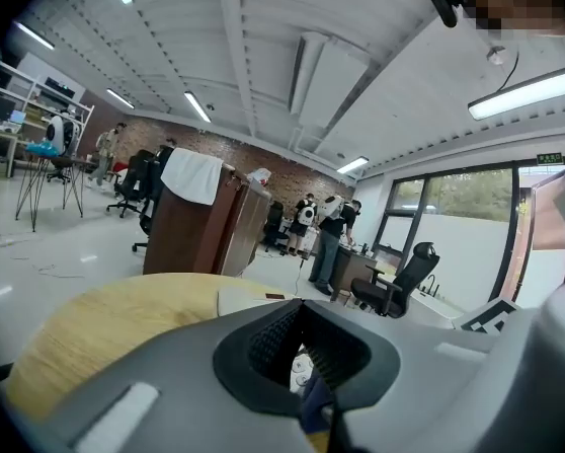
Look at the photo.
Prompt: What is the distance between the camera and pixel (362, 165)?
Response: 360.1cm

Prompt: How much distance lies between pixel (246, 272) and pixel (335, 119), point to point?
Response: 293.4cm

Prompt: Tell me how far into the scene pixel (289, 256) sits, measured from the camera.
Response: 334.7cm

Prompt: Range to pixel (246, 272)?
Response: 195.1cm

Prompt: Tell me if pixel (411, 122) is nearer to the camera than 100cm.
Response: No

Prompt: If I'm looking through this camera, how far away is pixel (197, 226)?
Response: 73.2cm

